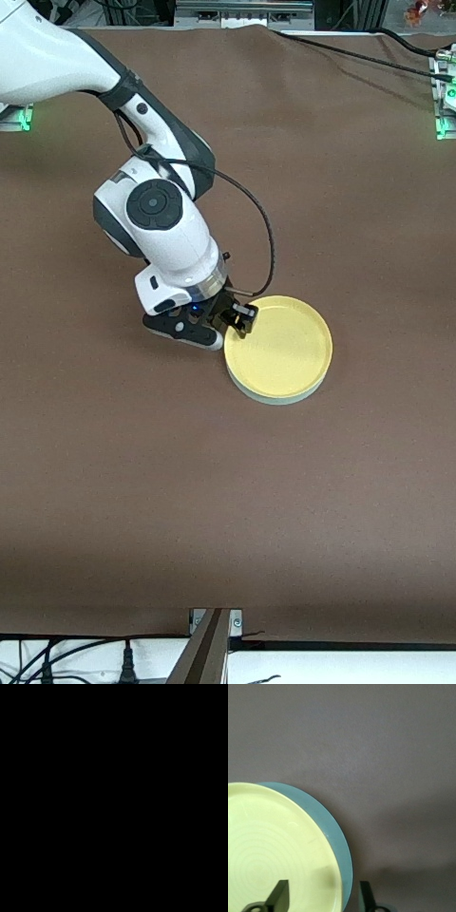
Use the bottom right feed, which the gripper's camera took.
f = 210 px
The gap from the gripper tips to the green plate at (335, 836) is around 54mm.
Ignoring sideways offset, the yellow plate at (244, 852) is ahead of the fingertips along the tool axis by 63mm.
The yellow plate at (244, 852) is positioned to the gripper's left.
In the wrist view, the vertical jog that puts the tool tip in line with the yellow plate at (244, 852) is 13mm up.
